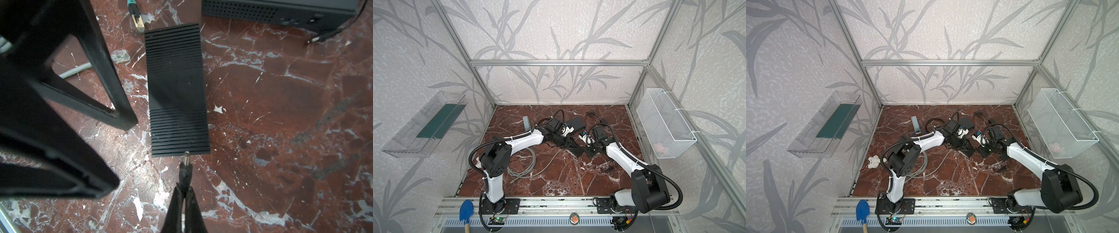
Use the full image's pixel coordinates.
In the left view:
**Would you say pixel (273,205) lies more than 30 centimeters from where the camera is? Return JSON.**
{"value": false}

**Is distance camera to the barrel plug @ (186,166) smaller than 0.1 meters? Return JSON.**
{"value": true}

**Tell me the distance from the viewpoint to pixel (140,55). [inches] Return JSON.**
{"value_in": 7.3}

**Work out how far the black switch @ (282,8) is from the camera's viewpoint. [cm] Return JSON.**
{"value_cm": 14.5}

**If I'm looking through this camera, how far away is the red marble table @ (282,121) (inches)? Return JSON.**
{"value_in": 6.2}

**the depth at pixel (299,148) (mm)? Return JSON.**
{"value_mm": 154}

